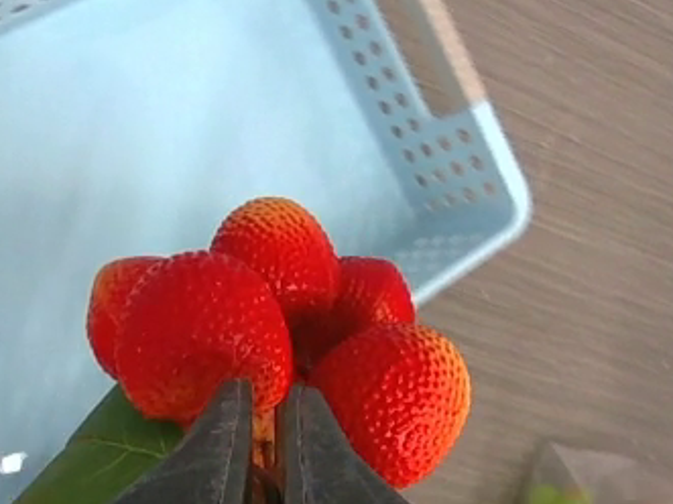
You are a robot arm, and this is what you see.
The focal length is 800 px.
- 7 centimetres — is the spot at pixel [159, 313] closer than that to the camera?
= Nope.
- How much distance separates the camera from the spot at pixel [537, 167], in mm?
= 515
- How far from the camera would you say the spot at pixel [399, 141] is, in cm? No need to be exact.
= 44
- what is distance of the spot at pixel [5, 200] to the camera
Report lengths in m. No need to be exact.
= 0.37
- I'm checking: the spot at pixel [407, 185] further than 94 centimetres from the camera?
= Nope.
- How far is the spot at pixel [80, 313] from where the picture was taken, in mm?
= 378
